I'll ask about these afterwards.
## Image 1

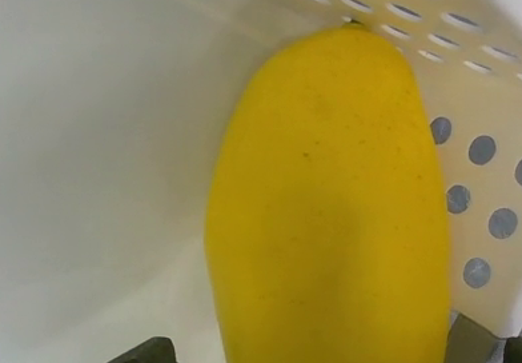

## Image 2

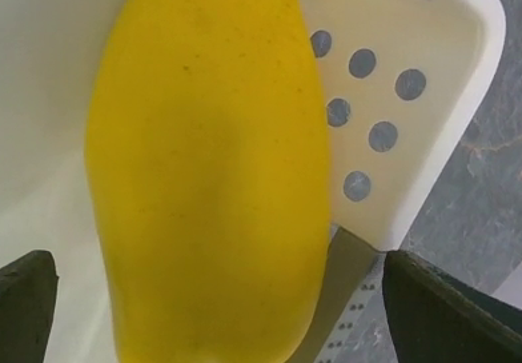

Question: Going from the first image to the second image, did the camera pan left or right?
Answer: right

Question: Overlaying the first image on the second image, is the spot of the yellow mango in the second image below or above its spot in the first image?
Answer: above

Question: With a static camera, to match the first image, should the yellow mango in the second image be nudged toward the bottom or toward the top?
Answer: toward the bottom

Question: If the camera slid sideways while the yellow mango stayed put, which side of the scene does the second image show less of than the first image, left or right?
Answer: left

